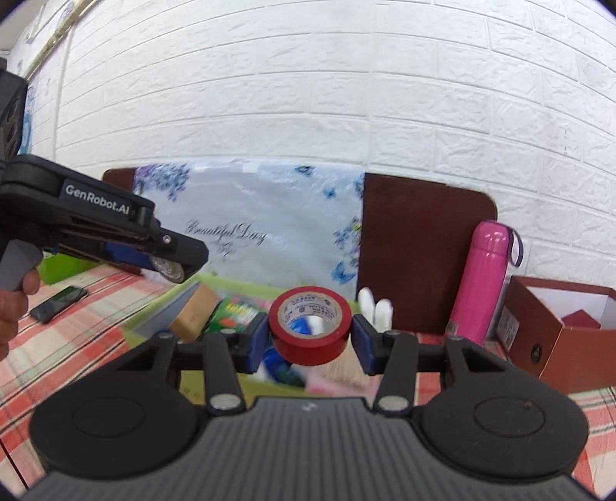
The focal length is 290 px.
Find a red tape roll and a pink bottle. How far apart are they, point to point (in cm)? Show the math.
Red tape roll: pixel (302, 301), depth ≈ 14.8 cm
Pink bottle: pixel (488, 258), depth ≈ 33.0 cm
Difference across the image ≈ 24.5 cm
Depth difference = 33.0 - 14.8 = 18.2 cm
Total distance = √(difference across the image² + depth difference²) = √(24.5² + 18.2²) = 30.5 cm
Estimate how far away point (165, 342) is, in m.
0.08
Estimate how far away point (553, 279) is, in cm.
36.9
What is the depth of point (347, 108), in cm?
41.0
